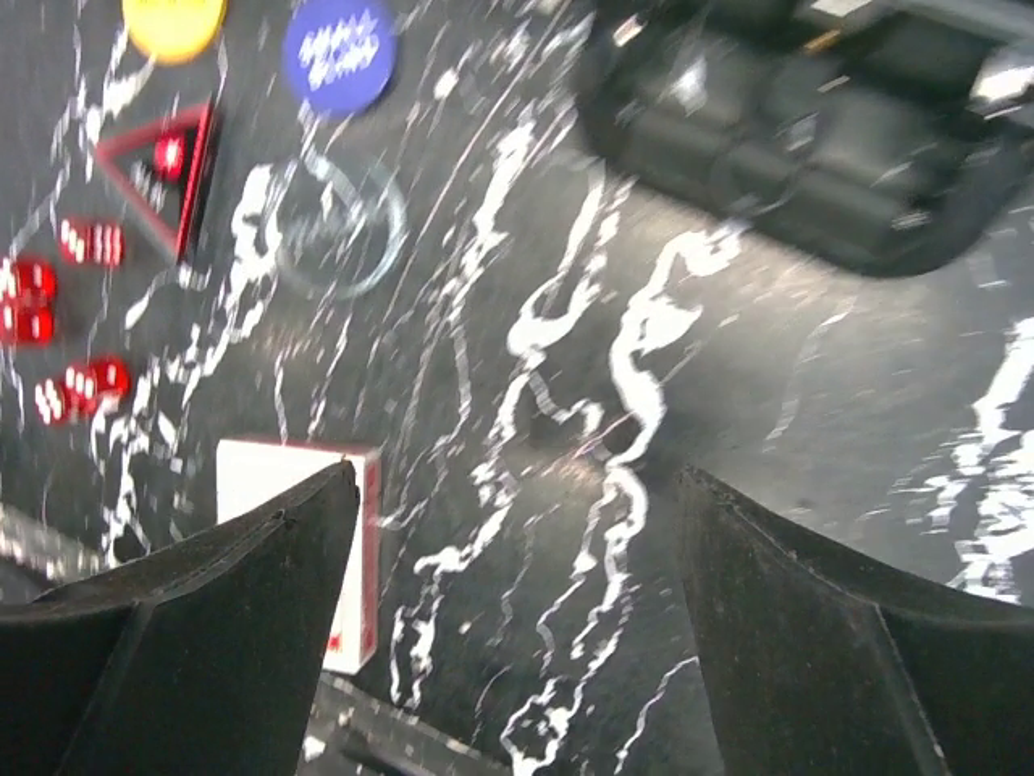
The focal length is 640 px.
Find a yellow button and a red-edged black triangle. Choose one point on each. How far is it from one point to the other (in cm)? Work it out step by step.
Yellow button: pixel (170, 31), depth ≈ 26.1 cm
Red-edged black triangle: pixel (163, 194), depth ≈ 26.7 cm
Difference across the image ≈ 6.7 cm
Depth difference = 26.7 − 26.1 = 0.6 cm
Straight-line distance = √(difference across the image² + depth difference²) = √(6.7² + 0.6²) = 6.7 cm
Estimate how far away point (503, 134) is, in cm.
23.8
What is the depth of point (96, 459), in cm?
30.0
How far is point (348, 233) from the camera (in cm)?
25.4
